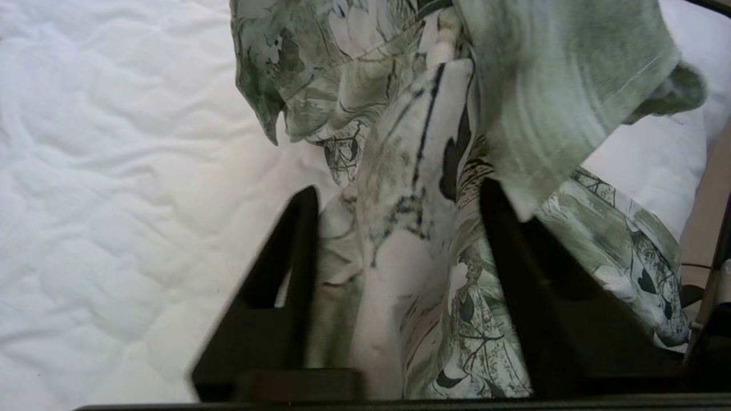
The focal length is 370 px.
Prompt: What's the distance to the spot at pixel x=137, y=190 from the camera position, in millimetres?
Response: Around 411 mm

Prompt: How far would I have to move to get from the spot at pixel x=137, y=190 to the spot at pixel x=166, y=57 in a straight line, in millimetres?
Response: Around 179 mm

Prompt: Looking at this photo, what's the depth of the spot at pixel x=254, y=159, in millimetres?
Response: Around 406 mm

Prompt: What's the range from the camera to the spot at pixel x=252, y=192, in millimetres?
Response: Around 393 mm

Prompt: How far does the camera sit from the spot at pixel x=166, y=57, in millimetres?
Response: Around 466 mm

Prompt: Tell me the distance from the viewpoint to the spot at pixel x=663, y=331. Answer in millimetres.
Response: Around 334 mm

Prompt: How far off is the spot at pixel x=104, y=325 from whoever took this picture, in millimetres?
Response: Around 368 mm

Prompt: Depth to the spot at pixel x=172, y=395, please. Answer in millimetres.
Response: Around 340 mm

